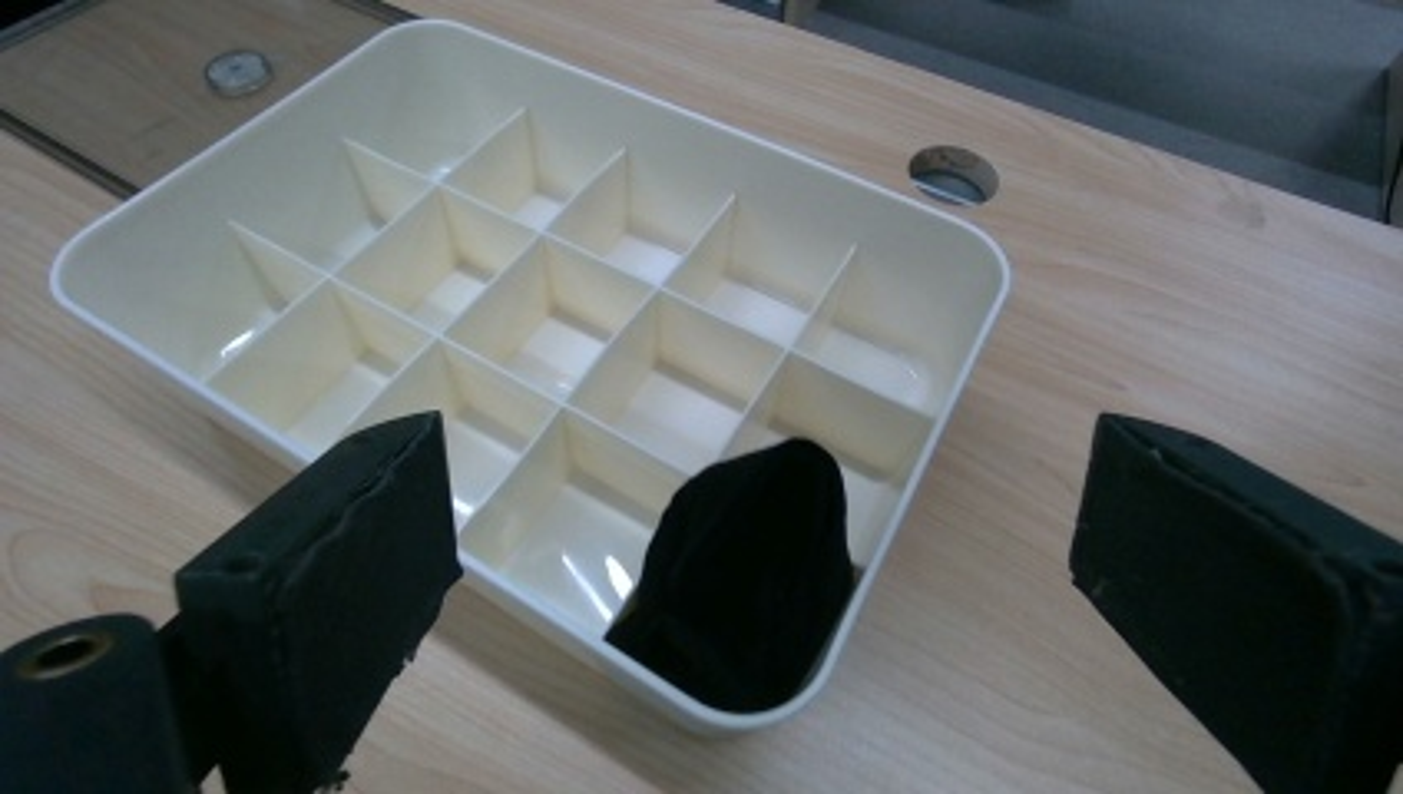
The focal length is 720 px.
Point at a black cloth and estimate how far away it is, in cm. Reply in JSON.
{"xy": [732, 610], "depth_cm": 21.3}
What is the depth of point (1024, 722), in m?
0.24
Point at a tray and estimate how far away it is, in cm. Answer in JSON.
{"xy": [481, 239], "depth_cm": 32.4}
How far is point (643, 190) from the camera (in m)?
0.34
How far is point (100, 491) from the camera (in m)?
0.28
